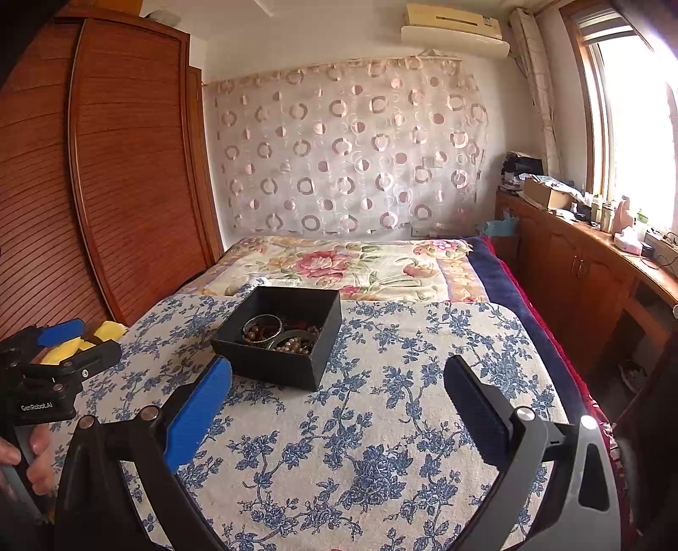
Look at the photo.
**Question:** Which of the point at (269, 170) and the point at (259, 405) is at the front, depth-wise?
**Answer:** Going with the point at (259, 405).

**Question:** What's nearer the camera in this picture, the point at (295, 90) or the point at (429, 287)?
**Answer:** That's the point at (429, 287).

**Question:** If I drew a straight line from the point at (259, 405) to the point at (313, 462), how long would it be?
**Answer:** 9.2 centimeters or so.

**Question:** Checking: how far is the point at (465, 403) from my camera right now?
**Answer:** 8.2 centimeters, roughly.

